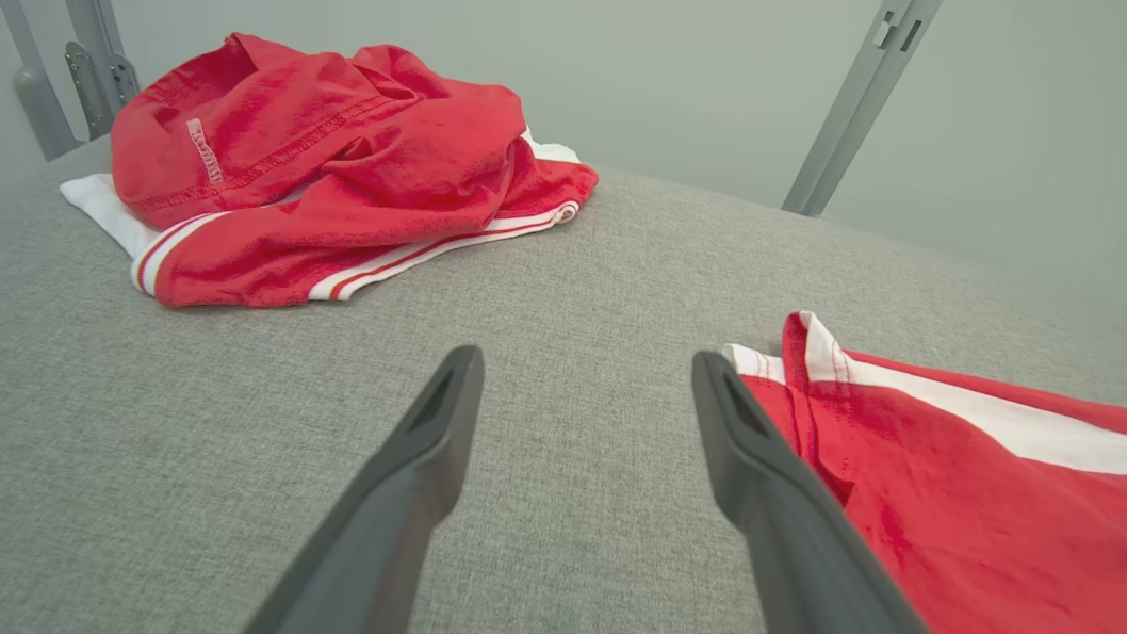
Measure longest side of the garment seen at (316, 167). (in cm) Answer in a sentence. Answer: The estimate for the length of the garment seen at (316, 167) is 25.9 cm.
